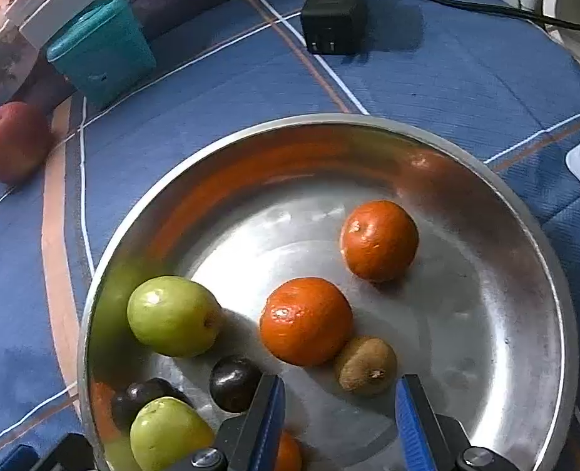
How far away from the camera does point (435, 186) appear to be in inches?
7.05

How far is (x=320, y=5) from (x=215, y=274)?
7.79 inches

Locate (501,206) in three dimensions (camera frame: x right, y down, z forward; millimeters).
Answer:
(93, -16, 152)

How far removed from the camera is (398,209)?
0.16 meters

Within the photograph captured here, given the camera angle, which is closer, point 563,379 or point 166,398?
point 563,379

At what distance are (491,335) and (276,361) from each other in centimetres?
10.3

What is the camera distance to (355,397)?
0.16 metres

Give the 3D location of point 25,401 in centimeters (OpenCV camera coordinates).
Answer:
(-19.1, 10.6, 20.4)

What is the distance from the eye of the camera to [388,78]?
24.3 cm

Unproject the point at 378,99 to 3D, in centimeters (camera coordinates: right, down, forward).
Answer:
(5.5, -9.0, 23.6)

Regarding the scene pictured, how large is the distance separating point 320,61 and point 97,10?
0.19 metres

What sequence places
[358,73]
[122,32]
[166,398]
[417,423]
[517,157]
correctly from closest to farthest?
[417,423] < [166,398] < [517,157] < [358,73] < [122,32]

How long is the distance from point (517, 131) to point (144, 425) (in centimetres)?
25.8

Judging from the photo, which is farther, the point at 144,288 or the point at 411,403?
the point at 144,288

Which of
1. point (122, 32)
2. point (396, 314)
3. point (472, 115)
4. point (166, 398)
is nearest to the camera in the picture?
point (166, 398)

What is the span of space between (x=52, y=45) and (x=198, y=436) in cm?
31.8

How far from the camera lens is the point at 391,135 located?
0.595ft

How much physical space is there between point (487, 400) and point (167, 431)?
14.0 cm

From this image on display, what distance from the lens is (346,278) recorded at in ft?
0.62

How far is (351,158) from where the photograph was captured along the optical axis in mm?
198

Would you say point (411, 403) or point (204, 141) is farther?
point (204, 141)

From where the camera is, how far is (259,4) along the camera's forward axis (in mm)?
330

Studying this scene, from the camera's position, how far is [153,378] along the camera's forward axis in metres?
0.19
